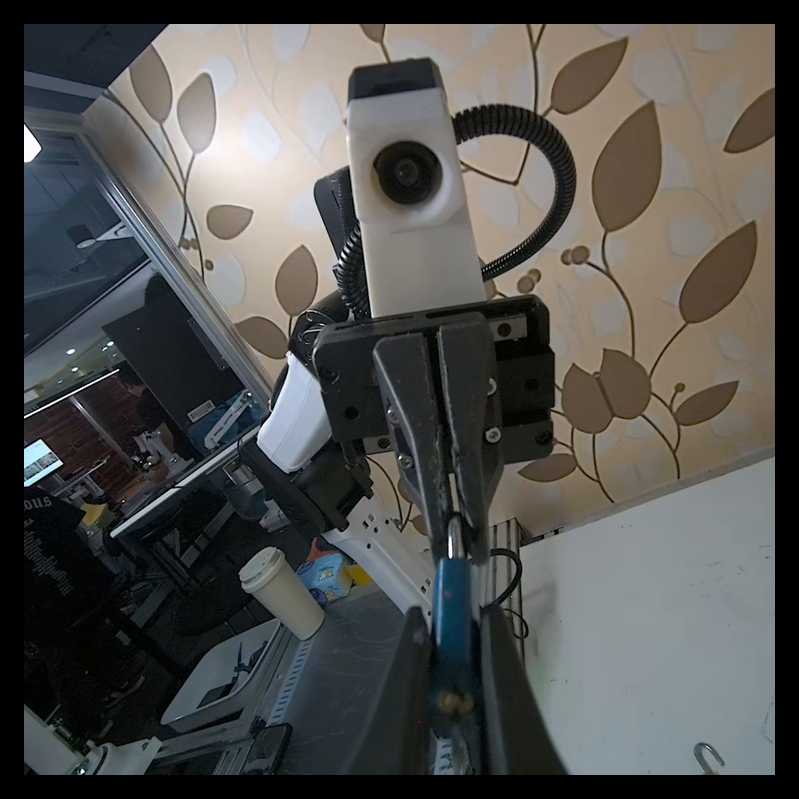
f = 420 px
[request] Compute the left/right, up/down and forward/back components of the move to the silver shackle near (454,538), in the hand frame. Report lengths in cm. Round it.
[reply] Right: 0 cm / up: 0 cm / forward: 2 cm
